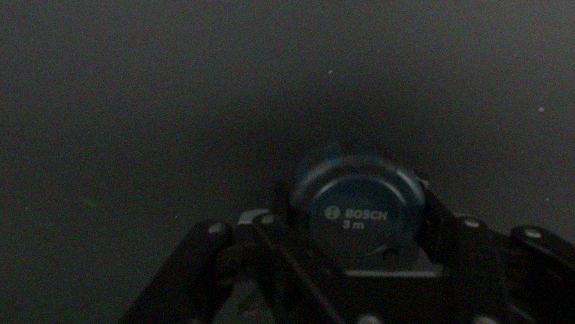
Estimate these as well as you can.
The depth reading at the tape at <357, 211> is 13.9 cm.
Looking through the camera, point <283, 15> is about 18.1 cm away.
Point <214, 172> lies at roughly 22.4 cm from the camera.
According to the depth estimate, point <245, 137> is 21.2 cm from the camera.
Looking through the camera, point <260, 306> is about 19.9 cm away.
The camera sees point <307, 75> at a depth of 19.2 cm.
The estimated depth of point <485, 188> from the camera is 20.9 cm.
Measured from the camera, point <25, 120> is 22.1 cm away.
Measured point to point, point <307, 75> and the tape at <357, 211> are 9.1 cm apart.
